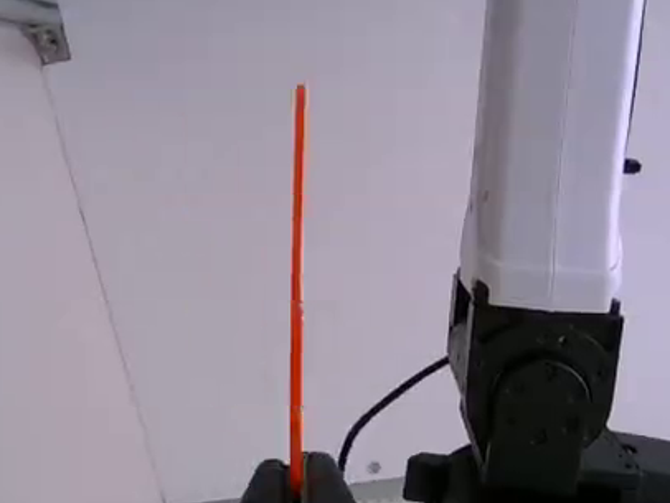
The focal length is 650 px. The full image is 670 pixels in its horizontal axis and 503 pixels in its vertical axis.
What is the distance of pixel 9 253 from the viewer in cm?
62.0

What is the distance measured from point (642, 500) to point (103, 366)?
65.4 cm

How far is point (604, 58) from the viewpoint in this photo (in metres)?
0.238

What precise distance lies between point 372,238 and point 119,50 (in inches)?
14.57

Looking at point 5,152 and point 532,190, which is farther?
point 5,152

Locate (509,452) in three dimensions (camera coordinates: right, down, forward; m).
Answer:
(0.069, 0.080, 0.262)

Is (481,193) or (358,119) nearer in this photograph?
(481,193)

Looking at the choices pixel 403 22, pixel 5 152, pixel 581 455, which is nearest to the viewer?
pixel 581 455

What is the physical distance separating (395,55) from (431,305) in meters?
0.300

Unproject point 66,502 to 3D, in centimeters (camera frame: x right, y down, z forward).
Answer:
(-27.9, 26.1, 65.0)

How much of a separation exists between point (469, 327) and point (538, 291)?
0.030 m

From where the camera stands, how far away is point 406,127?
2.467 feet

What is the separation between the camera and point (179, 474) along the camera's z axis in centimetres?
88.4

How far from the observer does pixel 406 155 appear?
760 mm

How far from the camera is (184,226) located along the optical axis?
0.793 metres

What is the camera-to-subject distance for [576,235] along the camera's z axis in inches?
9.90

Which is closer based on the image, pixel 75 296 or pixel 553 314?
pixel 553 314

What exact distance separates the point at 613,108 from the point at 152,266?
65.9 cm

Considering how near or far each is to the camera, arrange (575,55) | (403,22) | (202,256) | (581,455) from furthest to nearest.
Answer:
(202,256)
(403,22)
(581,455)
(575,55)

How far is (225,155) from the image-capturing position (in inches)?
30.25

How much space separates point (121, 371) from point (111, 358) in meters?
0.031

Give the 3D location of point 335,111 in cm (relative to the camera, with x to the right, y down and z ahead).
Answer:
(0.0, -16.2, 75.0)

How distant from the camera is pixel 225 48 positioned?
2.415 feet
